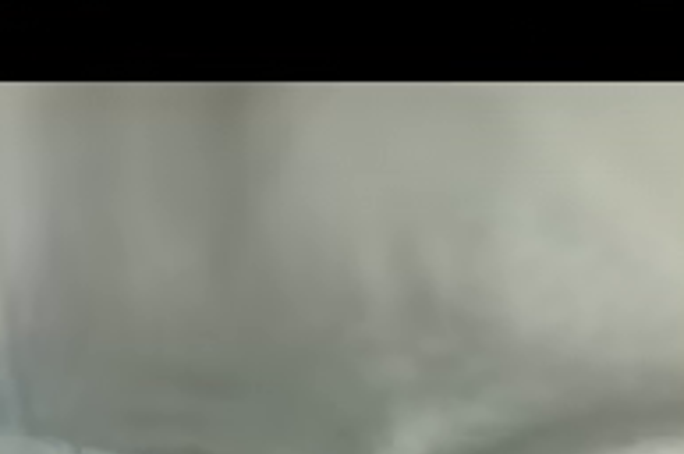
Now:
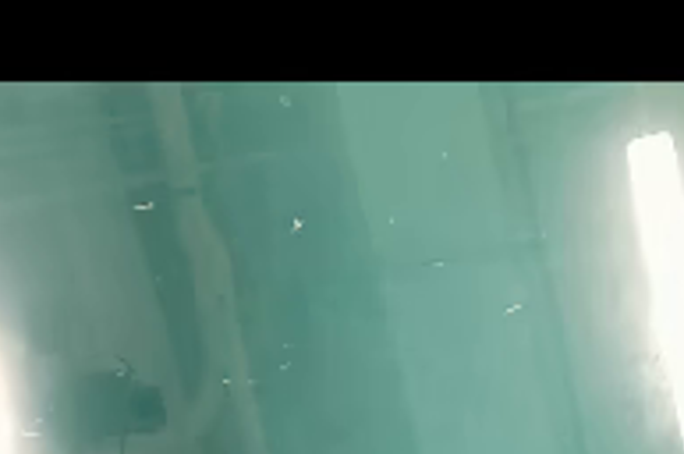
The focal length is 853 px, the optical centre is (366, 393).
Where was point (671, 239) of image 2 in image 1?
out of view
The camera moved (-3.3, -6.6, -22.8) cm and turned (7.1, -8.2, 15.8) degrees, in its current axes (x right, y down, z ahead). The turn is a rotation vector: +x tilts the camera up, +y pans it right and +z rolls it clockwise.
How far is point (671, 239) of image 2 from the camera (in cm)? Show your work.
In image 1: out of view, so can't triangulate
Estimated depth ≈ 48.5 cm
